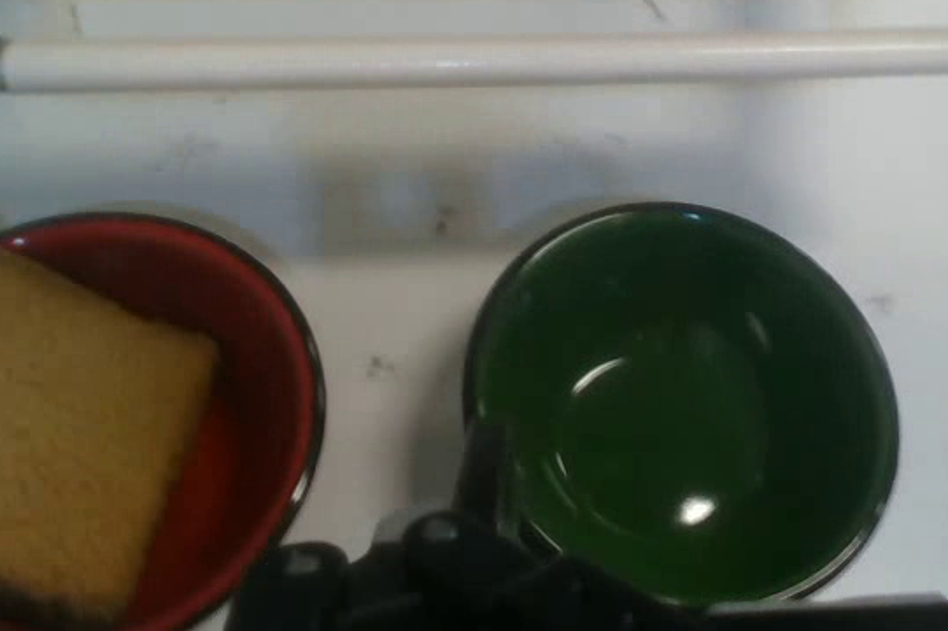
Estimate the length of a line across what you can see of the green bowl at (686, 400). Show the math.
Actual size ≈ 15.2 cm
Edge pixels: (478, 319), (893, 485)
Size in pixels = √((893 − 478)² + (485 − 319)²) = 447 px
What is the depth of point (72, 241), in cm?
37.4
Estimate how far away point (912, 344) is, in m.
0.455
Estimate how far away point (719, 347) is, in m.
0.430
